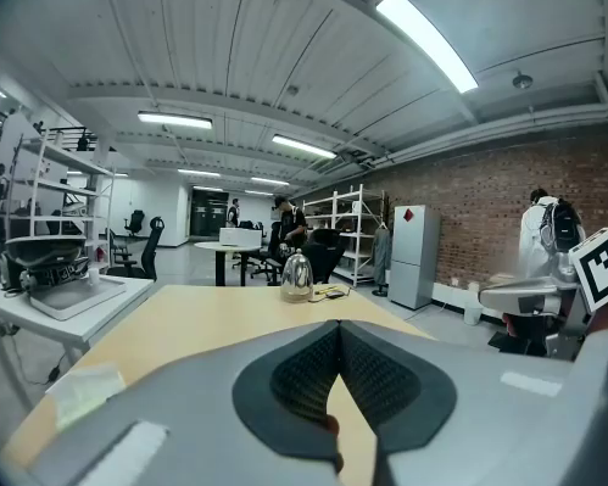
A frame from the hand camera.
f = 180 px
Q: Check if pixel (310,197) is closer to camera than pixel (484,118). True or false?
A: False
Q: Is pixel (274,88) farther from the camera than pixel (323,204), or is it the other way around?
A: Pixel (323,204)
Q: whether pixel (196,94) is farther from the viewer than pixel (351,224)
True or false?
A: False
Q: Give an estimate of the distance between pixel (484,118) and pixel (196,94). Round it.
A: 4.0 metres
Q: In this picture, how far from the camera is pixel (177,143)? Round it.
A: 3.3 metres
